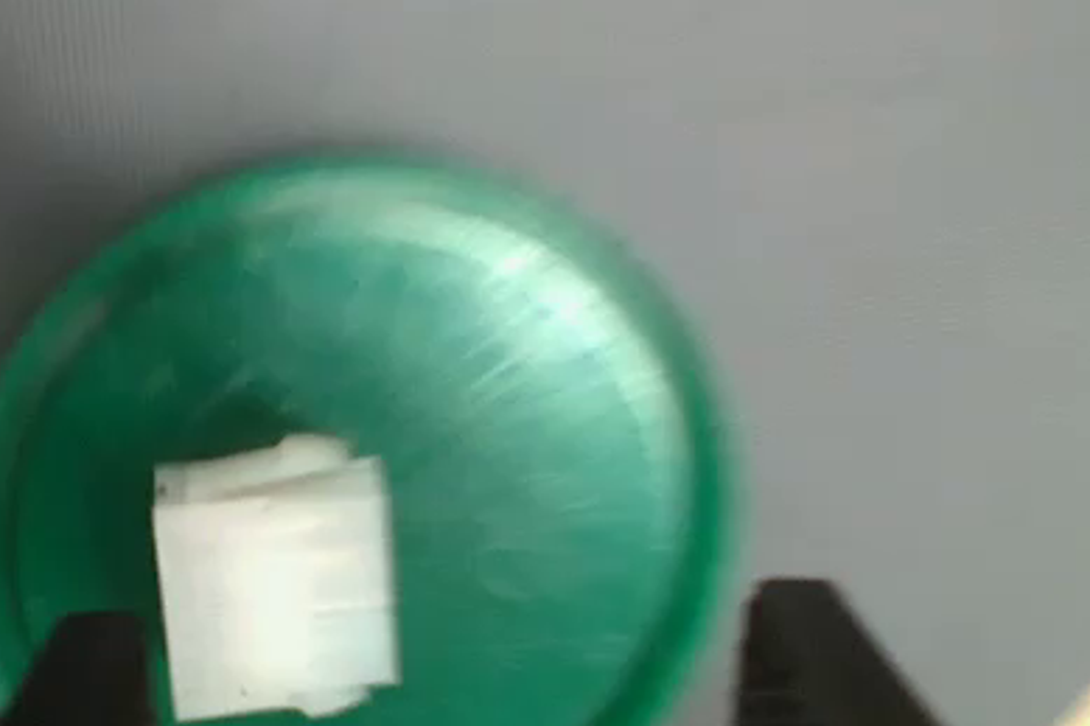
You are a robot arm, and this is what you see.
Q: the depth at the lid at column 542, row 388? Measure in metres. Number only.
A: 0.191
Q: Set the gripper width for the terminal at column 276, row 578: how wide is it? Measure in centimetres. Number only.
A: 2.5
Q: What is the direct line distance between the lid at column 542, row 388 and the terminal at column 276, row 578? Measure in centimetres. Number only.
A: 3.7
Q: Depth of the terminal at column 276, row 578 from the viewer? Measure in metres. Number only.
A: 0.183
